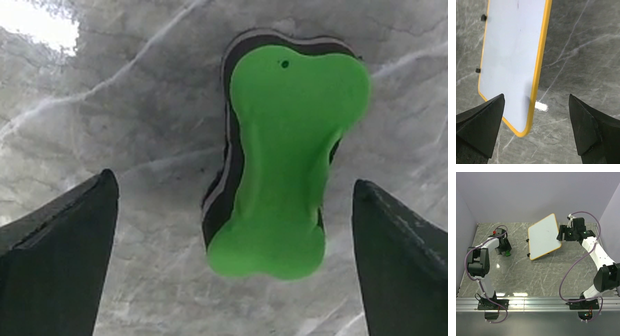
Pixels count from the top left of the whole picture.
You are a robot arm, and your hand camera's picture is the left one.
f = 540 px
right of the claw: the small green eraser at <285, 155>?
Yes
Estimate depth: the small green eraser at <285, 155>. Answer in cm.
14.6
